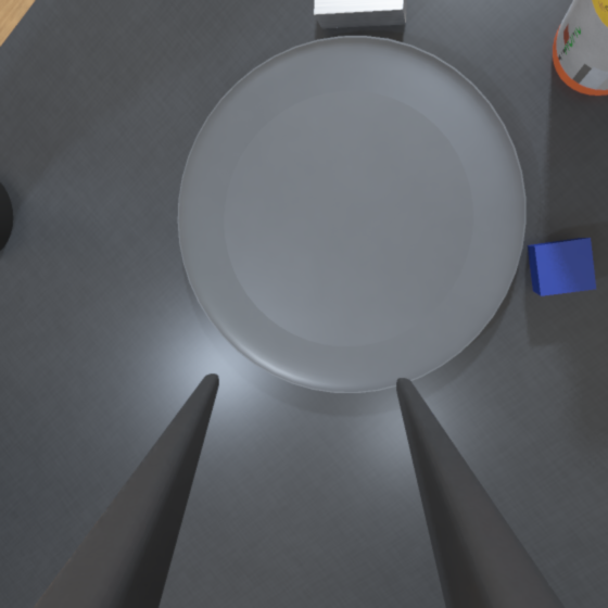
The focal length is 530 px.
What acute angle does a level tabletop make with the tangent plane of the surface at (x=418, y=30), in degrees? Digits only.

0

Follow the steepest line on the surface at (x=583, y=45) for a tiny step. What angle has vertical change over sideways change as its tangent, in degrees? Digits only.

90

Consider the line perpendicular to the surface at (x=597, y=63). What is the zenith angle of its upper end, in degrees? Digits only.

90

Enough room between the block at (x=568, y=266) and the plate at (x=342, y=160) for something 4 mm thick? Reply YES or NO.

YES

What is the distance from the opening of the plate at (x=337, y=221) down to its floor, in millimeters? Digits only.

16

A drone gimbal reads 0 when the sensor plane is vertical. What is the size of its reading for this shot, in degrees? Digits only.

74

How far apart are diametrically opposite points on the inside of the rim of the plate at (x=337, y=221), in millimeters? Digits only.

274

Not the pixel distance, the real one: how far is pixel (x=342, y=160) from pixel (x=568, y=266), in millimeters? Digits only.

186

